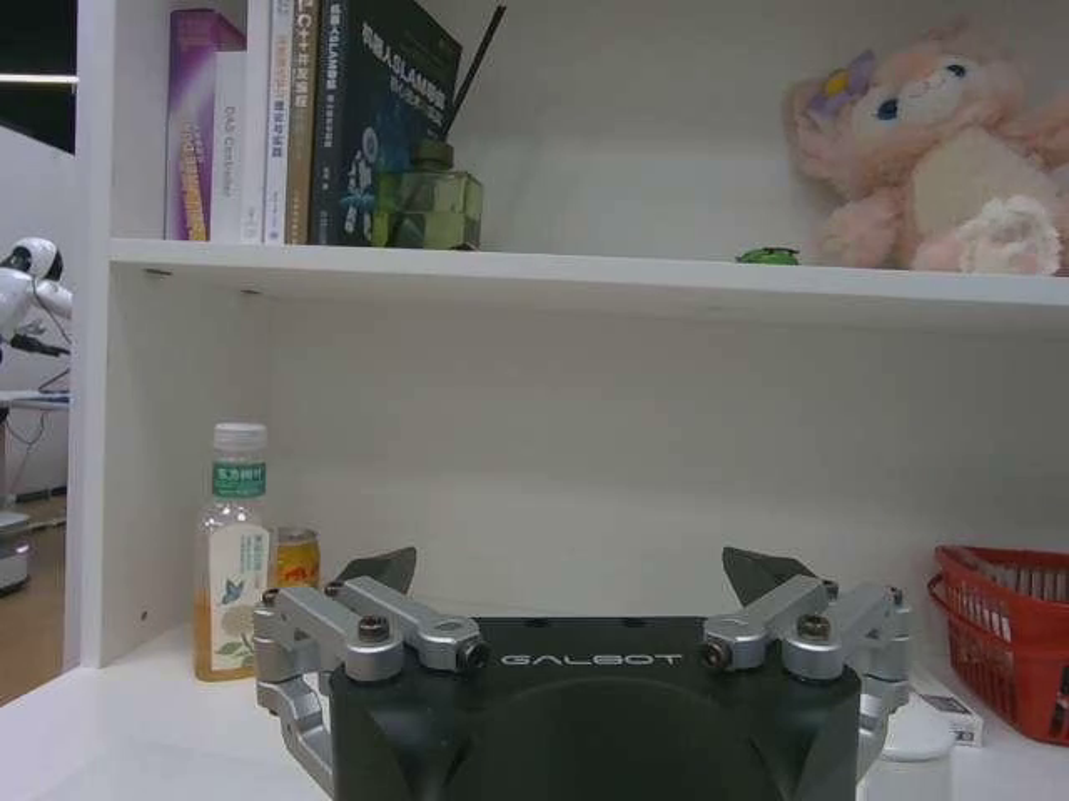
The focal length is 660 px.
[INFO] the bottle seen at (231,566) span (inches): 8.0
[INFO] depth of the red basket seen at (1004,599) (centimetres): 51.4
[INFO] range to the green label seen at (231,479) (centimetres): 52.2
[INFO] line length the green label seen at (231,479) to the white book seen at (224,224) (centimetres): 21.8
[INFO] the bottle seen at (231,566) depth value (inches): 20.3
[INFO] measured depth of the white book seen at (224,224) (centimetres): 55.7
